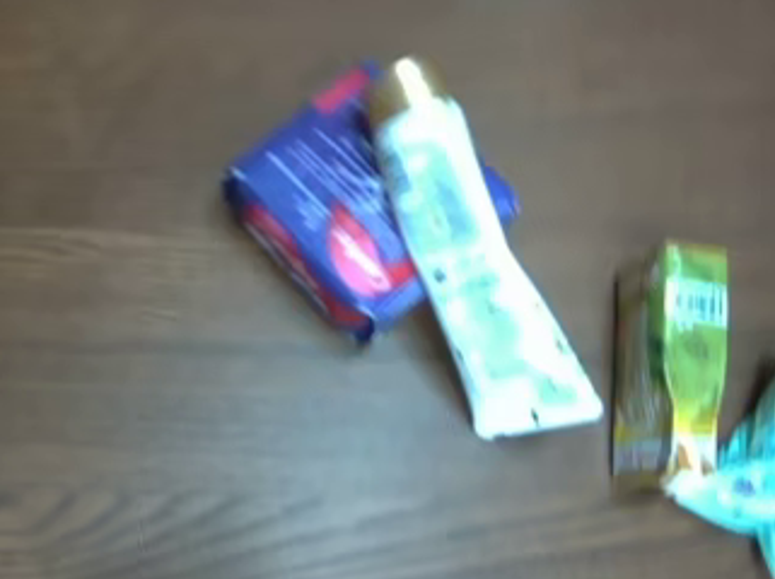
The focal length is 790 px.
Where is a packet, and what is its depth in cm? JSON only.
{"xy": [669, 288], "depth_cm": 43.7}
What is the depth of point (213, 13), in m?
0.523
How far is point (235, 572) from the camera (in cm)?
44.5
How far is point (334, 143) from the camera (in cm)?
44.0
